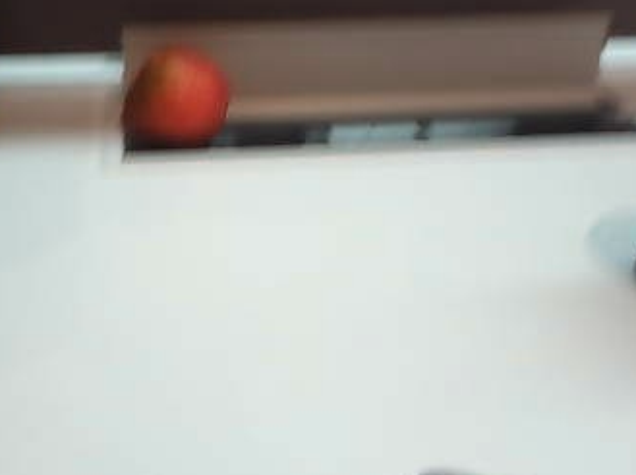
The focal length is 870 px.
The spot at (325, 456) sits thirty-six centimetres from the camera.
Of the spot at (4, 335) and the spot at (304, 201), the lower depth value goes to the spot at (4, 335).
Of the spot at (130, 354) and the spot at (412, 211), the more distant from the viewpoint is the spot at (412, 211).
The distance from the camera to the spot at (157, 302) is forty-four centimetres.
